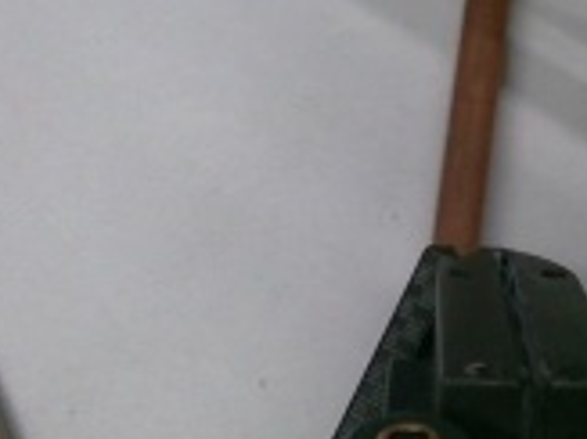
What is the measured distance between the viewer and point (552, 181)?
12.3 centimetres

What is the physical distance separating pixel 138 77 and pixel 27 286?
0.041 metres

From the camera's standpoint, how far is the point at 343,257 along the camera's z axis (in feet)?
0.415

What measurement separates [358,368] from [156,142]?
0.054 metres

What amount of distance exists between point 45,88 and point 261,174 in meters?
0.044

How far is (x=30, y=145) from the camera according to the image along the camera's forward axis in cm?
14.6

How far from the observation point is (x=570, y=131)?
125mm

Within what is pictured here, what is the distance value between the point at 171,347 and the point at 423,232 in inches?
1.74

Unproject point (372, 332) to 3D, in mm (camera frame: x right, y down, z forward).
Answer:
(13, 18, 121)

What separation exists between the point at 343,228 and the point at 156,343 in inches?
1.38

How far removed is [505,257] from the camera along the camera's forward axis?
98mm

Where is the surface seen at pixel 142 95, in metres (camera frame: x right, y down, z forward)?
(-0.026, -0.022, 0.145)

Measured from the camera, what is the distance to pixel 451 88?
13.2 centimetres

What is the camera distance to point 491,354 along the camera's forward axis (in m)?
0.076

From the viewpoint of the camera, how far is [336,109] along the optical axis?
0.445 feet

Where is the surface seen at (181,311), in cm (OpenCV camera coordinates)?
(-1.7, 1.5, 13.0)

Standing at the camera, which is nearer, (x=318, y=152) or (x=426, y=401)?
(x=426, y=401)

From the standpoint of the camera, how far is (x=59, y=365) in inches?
5.17

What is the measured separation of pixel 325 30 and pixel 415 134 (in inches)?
1.04
